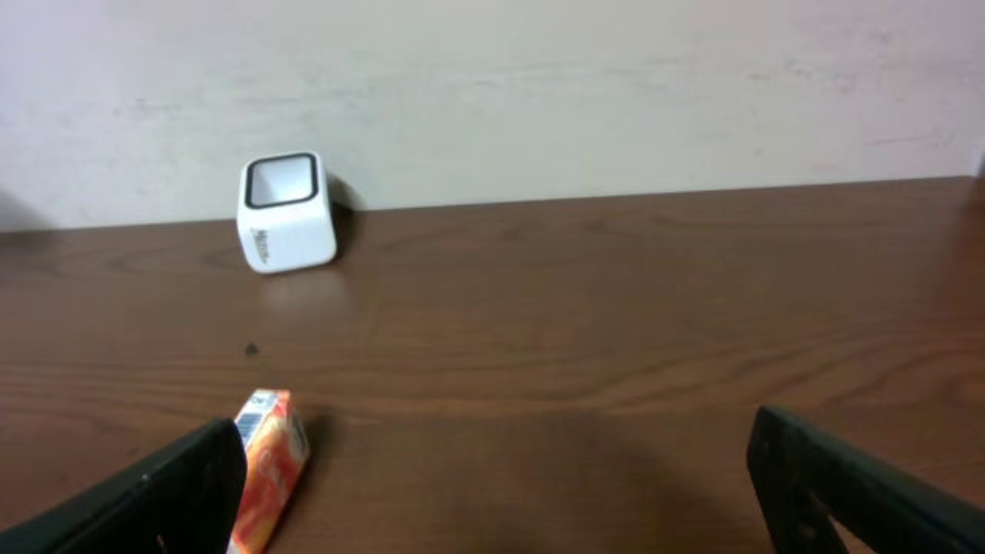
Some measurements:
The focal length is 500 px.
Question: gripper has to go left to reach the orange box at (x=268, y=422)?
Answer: Yes.

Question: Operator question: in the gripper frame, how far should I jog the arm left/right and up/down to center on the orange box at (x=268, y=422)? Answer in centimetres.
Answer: The gripper should go 11.4 centimetres left and 10.4 centimetres down.

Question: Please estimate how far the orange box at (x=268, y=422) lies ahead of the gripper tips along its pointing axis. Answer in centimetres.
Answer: Close to 12.9 centimetres.

